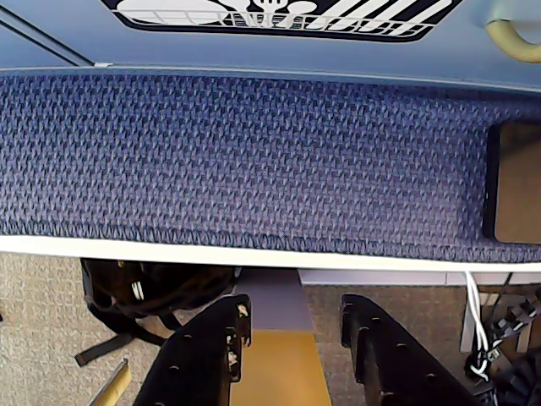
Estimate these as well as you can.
- Find the real distance, not the image one, between pixel x=340, y=194 and pixel x=235, y=86. Answer in cm.
- roughly 9.6cm
- distance camera pixel x=235, y=86
Answer in cm.
- Around 34.9cm.
- Give the depth of pixel x=155, y=147 relative to the camera. Answer in cm.
- Its depth is about 35.1cm.
- I'd like the distance from the camera to pixel x=153, y=83. Answer in cm.
- It's roughly 34.7cm from the lens.
- Quick one: depth of pixel x=363, y=174 (cm)?
- Depth: 35.3cm.
- How far do you reckon pixel x=155, y=147 is from pixel x=153, y=83 (cm)?
- The distance is about 4.1cm.
- For this image, determine the depth of pixel x=340, y=194. Answer in cm.
- 35.5cm, roughly.
